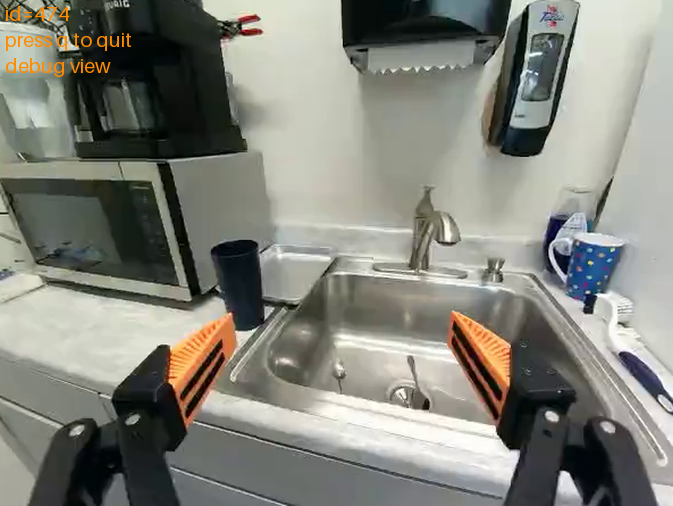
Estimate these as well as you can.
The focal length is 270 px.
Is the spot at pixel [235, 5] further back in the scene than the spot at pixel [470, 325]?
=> Yes
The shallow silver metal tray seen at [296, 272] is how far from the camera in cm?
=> 77.2 centimetres
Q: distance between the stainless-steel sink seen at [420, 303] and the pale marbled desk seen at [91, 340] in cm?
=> 73.8 centimetres
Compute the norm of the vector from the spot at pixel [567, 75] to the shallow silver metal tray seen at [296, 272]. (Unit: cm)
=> 81.5 centimetres
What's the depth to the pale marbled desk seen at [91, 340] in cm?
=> 51.3 centimetres
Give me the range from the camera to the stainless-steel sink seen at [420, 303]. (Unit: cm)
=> 73.3 centimetres
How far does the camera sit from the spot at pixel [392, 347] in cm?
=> 75.4 centimetres
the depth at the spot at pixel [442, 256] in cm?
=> 81.2 centimetres
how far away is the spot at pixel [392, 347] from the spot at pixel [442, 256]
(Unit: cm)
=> 30.7 centimetres
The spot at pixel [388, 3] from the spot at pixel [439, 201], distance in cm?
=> 47.5 centimetres
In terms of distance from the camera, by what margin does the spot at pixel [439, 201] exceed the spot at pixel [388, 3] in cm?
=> 31.5 centimetres
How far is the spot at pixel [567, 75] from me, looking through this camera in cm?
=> 60.8 centimetres
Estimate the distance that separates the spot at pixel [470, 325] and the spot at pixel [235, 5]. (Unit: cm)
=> 98.4 centimetres
